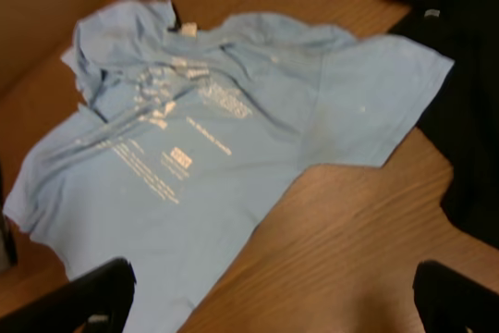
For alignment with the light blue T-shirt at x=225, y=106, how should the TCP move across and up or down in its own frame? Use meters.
left: 0.08, down: 0.04
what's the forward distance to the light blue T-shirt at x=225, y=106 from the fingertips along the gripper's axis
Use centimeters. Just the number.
40
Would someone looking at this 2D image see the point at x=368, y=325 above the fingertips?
no
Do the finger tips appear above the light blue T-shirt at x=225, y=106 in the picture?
no
